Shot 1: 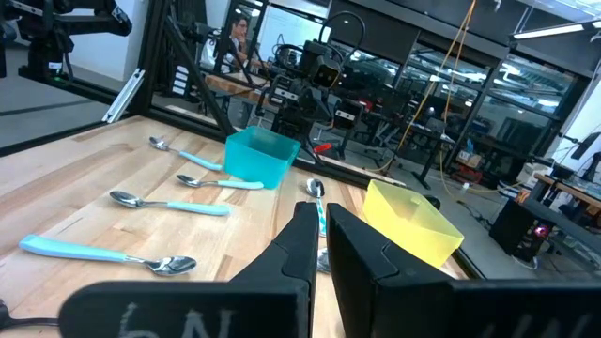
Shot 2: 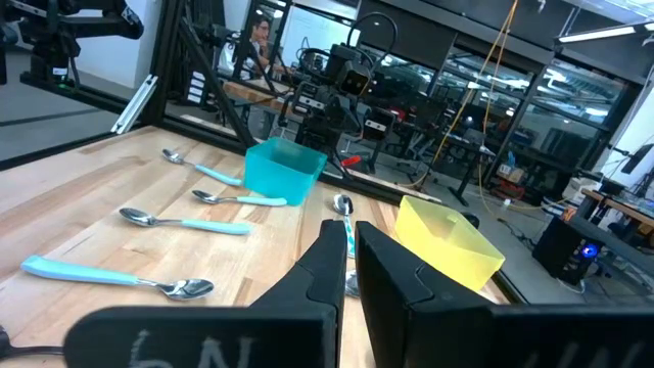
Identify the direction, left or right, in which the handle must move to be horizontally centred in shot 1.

right

